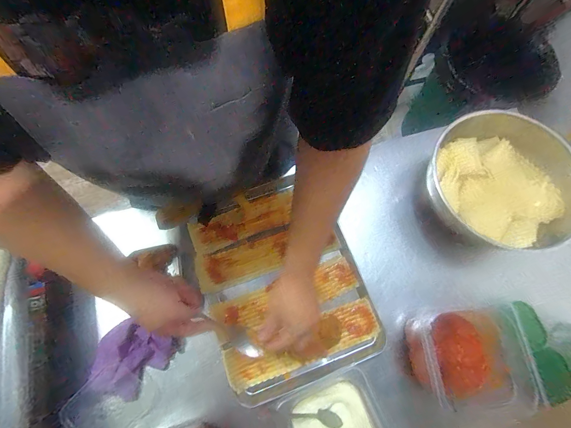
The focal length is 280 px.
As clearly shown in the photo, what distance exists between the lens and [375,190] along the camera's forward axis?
676 mm

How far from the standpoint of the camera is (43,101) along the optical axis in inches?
8.35

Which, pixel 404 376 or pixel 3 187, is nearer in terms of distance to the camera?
pixel 3 187

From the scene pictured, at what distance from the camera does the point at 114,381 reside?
51.3 centimetres

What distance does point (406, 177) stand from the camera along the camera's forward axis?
0.651m

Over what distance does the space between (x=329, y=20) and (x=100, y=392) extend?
681 mm

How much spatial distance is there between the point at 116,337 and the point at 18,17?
20.47 inches

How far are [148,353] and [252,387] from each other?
0.209 m

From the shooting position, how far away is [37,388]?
0.506 m

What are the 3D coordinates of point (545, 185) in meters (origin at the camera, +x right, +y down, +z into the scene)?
(0.569, -0.063, 0.612)

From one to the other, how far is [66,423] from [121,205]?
405mm

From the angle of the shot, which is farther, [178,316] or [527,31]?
[527,31]

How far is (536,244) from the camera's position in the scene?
0.564m

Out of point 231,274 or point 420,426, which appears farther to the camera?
point 231,274

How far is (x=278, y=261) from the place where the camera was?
600mm

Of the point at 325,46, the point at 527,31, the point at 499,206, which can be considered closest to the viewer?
the point at 325,46

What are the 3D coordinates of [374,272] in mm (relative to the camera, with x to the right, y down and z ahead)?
(195, 128, 617)

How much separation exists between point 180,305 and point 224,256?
194 mm

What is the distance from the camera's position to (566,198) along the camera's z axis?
58.5cm

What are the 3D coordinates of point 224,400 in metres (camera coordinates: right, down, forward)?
(-0.116, 0.353, 0.531)

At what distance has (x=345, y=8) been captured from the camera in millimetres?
277

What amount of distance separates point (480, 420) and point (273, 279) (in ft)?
1.370

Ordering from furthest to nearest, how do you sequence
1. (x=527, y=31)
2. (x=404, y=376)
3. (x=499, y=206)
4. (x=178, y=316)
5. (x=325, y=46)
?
(x=527, y=31) > (x=499, y=206) > (x=404, y=376) > (x=178, y=316) > (x=325, y=46)
